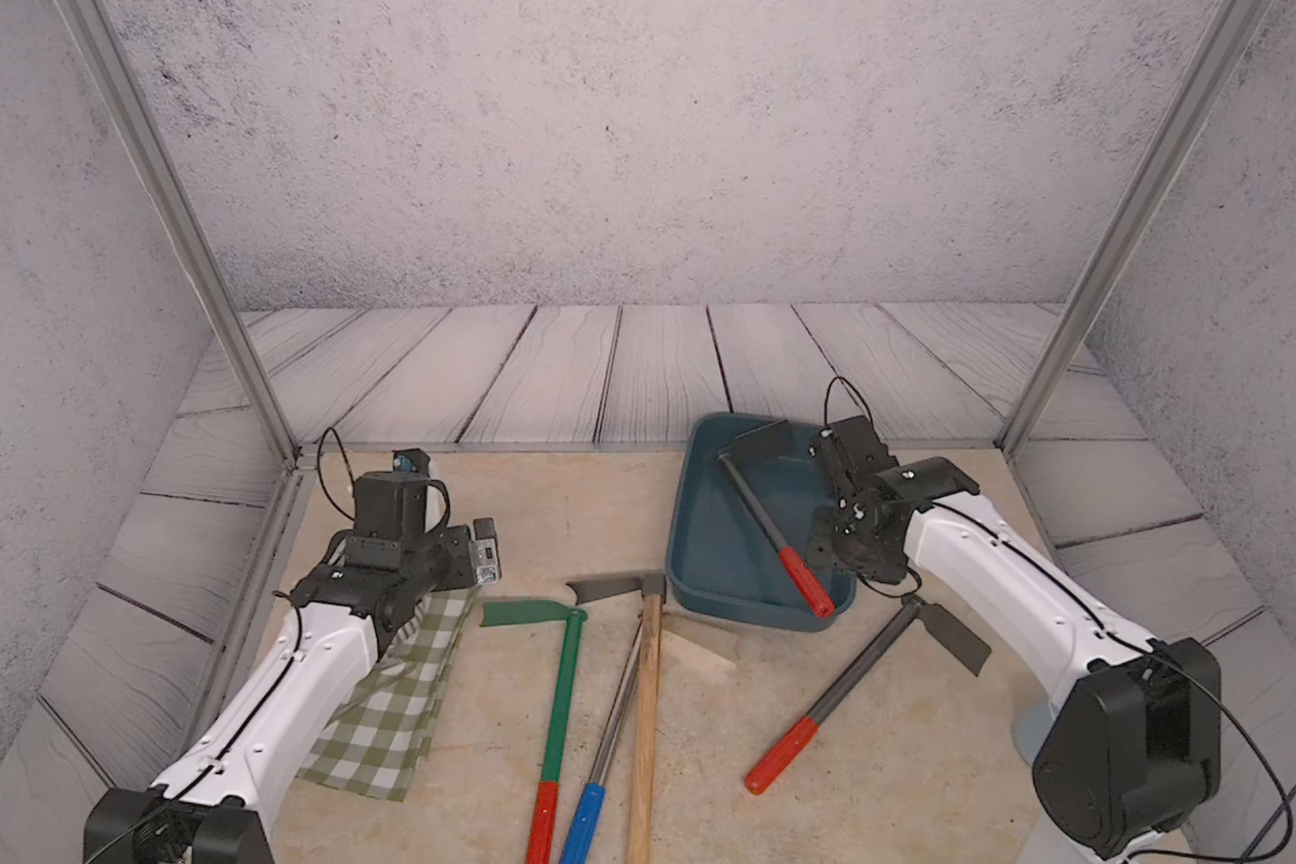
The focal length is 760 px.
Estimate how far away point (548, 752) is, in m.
0.893
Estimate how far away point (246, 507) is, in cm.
115.2
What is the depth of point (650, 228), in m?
0.998
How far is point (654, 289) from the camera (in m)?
1.061
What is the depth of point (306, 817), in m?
0.865
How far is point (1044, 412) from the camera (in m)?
1.182
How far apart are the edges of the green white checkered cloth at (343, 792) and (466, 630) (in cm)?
23.6
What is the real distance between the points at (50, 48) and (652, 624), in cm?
88.5
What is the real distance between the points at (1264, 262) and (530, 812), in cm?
97.1
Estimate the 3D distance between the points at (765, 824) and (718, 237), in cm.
72.5
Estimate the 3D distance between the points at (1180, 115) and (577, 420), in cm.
84.7
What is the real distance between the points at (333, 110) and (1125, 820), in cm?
99.4
